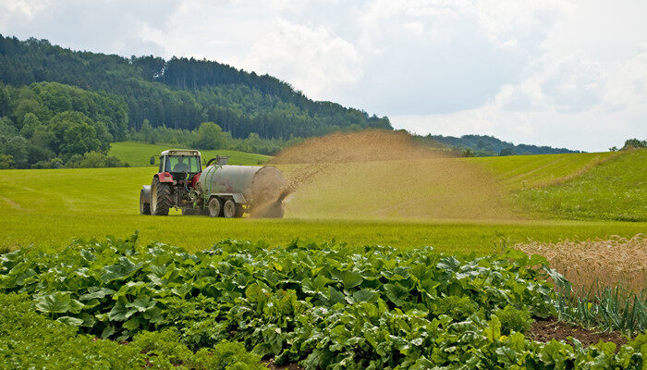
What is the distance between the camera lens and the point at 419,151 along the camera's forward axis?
5100 centimetres

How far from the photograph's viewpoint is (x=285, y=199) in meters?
47.9

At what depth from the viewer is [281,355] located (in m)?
10.7

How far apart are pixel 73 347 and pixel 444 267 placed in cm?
513

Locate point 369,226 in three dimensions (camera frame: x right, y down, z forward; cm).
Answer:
(158, 142, 3962)

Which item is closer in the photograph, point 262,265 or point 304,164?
point 262,265

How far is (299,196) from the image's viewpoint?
52.7 m

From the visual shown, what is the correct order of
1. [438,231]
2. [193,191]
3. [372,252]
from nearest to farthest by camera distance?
[372,252], [438,231], [193,191]

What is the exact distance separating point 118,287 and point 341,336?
4974 millimetres

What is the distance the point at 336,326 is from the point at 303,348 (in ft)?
1.87

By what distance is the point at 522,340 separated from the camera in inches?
345

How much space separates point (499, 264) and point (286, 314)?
436cm

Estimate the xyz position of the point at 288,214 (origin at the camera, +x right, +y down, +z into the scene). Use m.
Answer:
(-1.63, 1.37, 53.91)

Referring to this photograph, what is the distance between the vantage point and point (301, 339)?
10.8 metres

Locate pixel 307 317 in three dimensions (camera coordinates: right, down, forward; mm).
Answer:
(-155, 1270, 11008)

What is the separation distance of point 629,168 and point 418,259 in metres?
66.7

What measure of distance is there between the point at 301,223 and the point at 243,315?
29.3 m

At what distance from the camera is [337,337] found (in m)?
9.89

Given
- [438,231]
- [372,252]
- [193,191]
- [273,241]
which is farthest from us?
[193,191]

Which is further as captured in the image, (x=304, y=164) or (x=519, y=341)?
(x=304, y=164)

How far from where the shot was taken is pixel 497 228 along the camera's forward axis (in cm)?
3959

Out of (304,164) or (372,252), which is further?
(304,164)

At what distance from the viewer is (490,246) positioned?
28984 millimetres
